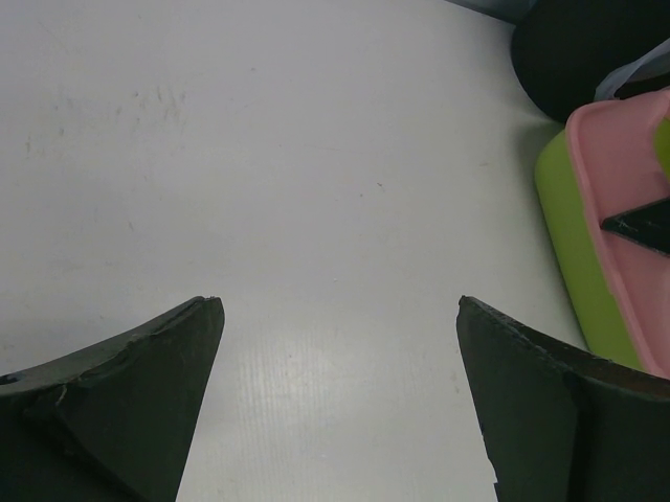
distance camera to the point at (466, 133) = 20 inches
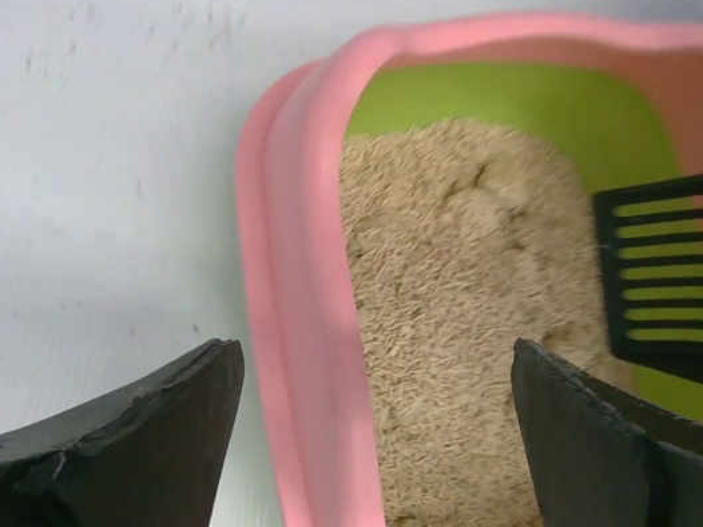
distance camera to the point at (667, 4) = 18 inches
